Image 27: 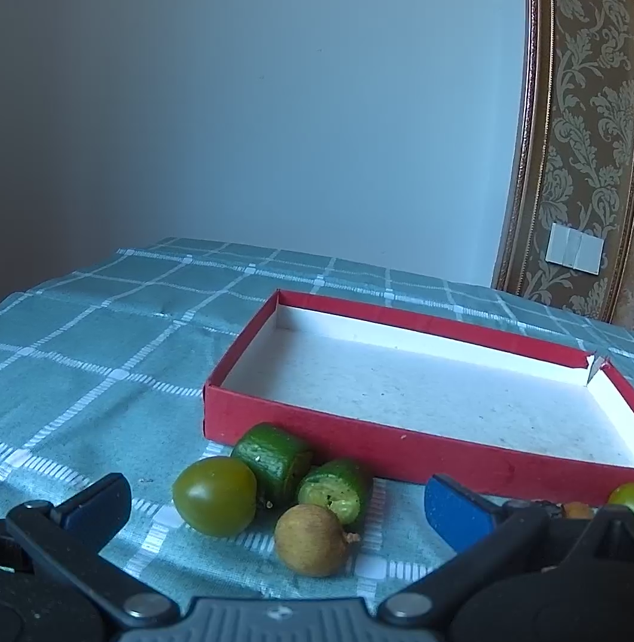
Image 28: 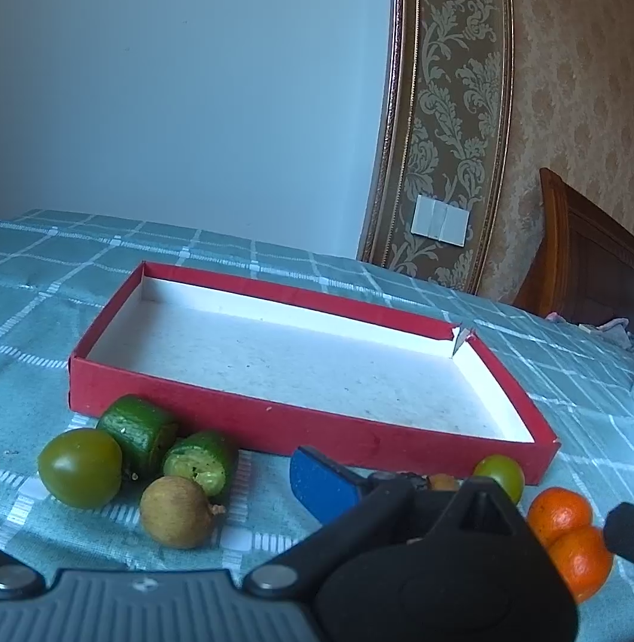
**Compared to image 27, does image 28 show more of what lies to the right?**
Yes.

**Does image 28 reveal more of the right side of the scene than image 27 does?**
Yes.

